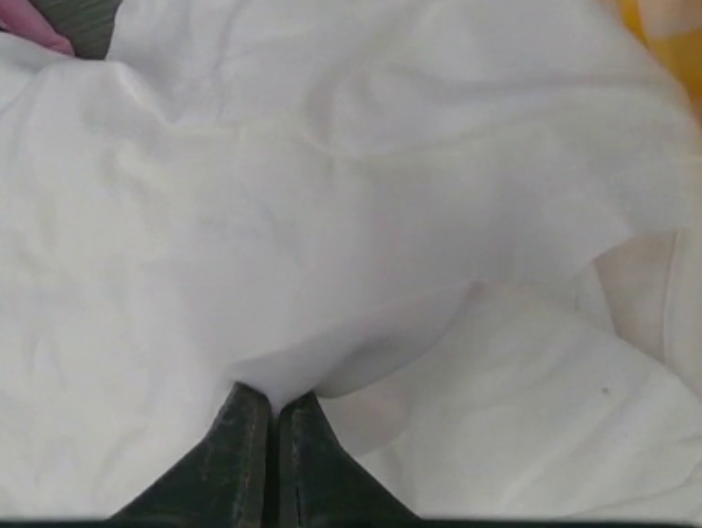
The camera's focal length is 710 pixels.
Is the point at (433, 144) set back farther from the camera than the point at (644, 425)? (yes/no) Yes.
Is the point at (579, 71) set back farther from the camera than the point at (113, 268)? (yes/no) No.
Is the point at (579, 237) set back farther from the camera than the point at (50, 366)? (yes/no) No.
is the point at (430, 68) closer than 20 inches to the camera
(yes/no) Yes.
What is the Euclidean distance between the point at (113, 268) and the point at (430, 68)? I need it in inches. 6.9 inches.
